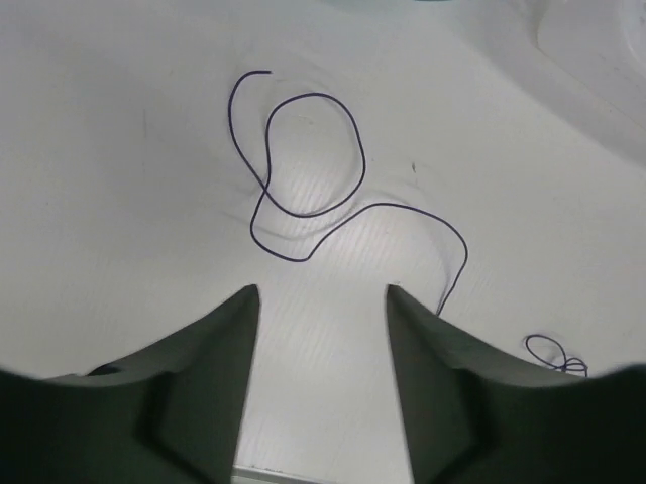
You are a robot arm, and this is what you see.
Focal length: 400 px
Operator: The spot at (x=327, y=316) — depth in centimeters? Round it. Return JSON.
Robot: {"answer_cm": 31}
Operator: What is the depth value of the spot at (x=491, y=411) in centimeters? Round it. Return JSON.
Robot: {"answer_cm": 6}
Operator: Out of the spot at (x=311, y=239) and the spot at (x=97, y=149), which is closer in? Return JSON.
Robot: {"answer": "spot at (x=97, y=149)"}
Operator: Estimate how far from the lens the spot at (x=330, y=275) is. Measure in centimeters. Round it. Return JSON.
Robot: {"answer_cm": 30}
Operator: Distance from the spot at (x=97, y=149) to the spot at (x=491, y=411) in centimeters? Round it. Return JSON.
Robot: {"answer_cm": 26}
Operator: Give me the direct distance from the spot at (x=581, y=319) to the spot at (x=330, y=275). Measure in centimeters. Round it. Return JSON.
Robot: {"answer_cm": 26}
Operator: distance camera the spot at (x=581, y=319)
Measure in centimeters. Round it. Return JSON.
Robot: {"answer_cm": 37}
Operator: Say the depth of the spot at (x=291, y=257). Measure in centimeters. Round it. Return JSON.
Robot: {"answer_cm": 29}
